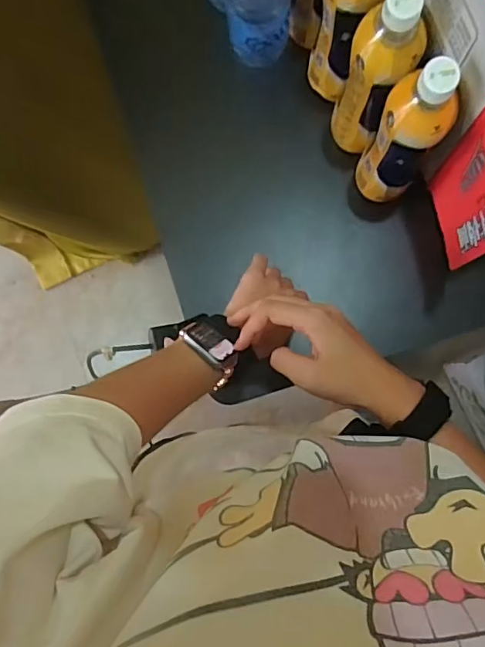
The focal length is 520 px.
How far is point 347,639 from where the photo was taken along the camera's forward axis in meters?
0.196

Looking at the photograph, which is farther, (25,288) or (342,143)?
(25,288)

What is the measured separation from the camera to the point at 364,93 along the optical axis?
549 mm

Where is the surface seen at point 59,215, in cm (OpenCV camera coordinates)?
(-36.4, -20.4, 106.5)

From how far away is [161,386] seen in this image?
14.37 inches

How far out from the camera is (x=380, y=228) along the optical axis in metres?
0.664

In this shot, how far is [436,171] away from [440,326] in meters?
0.179

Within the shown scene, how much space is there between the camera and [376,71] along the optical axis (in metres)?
0.517

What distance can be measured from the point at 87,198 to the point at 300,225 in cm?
53.8

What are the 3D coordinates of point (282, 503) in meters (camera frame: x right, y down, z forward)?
(0.020, 0.093, 0.252)

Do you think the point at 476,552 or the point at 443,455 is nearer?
the point at 476,552

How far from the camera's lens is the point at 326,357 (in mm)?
392

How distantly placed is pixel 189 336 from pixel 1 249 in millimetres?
1184

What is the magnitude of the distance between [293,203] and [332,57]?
0.158 meters

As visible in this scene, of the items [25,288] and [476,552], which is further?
[25,288]

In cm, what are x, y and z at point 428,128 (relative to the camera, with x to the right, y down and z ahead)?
(16.3, -16.6, 49.5)

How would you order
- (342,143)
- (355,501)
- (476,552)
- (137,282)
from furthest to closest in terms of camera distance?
(137,282) → (342,143) → (355,501) → (476,552)

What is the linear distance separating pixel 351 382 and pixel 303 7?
45.5 centimetres

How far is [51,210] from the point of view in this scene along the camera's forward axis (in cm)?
105.2

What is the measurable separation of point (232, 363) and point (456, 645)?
0.274m

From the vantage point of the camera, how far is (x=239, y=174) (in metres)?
0.713

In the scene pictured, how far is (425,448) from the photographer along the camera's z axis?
0.314 m

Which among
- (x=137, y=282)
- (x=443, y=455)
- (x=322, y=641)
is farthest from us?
(x=137, y=282)
